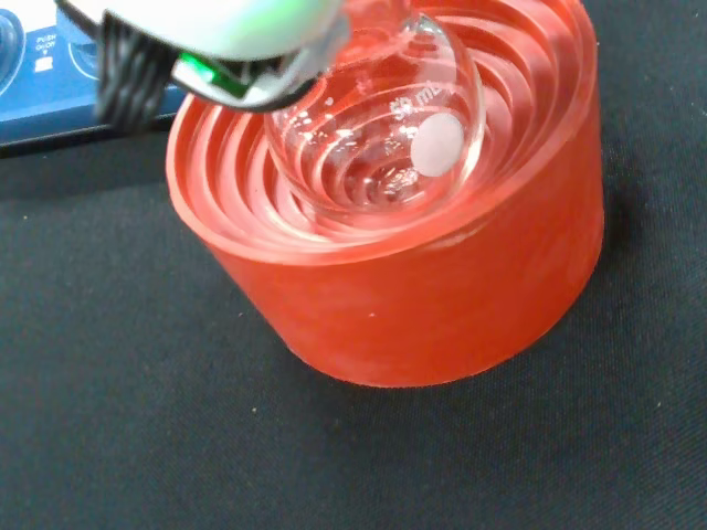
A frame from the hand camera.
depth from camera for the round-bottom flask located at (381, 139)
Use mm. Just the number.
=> 137
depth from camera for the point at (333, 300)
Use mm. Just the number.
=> 128
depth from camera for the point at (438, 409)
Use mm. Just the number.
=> 149
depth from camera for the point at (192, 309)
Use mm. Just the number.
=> 189
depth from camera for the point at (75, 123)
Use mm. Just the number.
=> 240
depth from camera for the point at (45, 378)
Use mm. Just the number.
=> 191
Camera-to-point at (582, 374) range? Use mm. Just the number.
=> 144
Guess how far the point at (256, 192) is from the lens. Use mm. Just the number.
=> 157
